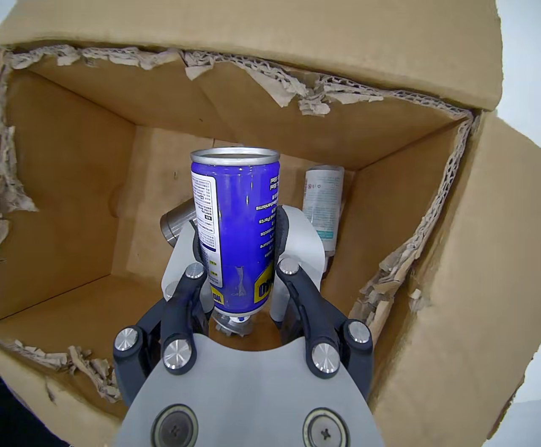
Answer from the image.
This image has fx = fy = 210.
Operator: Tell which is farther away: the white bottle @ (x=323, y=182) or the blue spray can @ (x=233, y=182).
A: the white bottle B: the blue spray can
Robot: A
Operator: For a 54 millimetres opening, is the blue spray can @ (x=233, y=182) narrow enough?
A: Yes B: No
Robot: A
